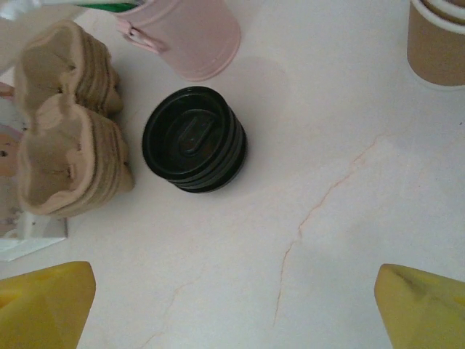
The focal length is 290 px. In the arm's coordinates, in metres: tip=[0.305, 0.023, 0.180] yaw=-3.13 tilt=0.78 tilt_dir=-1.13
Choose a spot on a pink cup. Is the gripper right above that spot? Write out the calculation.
Pink cup: pixel (197, 36)
Where the gripper would land: (309, 255)
Gap right in the picture: about -0.085 m
Gap up in the picture: about 0.201 m
Picture right, in the arm's axes = (cos(yaw), sin(yaw)) = (cos(-3.13), sin(-3.13)) = (-1.000, -0.012)
Picture up, in the arm's axes = (-sin(yaw), cos(yaw)) = (0.012, -1.000)
Move = gap right * picture right + gap up * picture up = -0.085 * (-1.000, -0.012) + 0.201 * (0.012, -1.000) = (0.087, -0.200) m
New position = tip + move = (0.305, 0.023) + (0.087, -0.200) = (0.392, -0.177) m
Distance to move = sqrt(0.087^2 + (-0.200)^2) = 0.218 m
Lined up (within 0.02 m)? 0.218 >= 0.02, so no
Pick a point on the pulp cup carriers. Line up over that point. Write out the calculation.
Pulp cup carriers: pixel (65, 145)
Where the gripper would land: (309, 255)
Gap right in the picture: about -0.255 m
Gap up in the picture: about 0.116 m
Picture right, in the arm's axes = (cos(yaw), sin(yaw)) = (cos(-3.13), sin(-3.13)) = (-1.000, -0.012)
Picture up, in the arm's axes = (-sin(yaw), cos(yaw)) = (0.012, -1.000)
Move = gap right * picture right + gap up * picture up = -0.255 * (-1.000, -0.012) + 0.116 * (0.012, -1.000) = (0.256, -0.113) m
New position = tip + move = (0.305, 0.023) + (0.256, -0.113) = (0.561, -0.090) m
Distance to move = sqrt(0.256^2 + (-0.113)^2) = 0.280 m
Lined up before moving (within 0.02 m)? 0.280 >= 0.02, so no
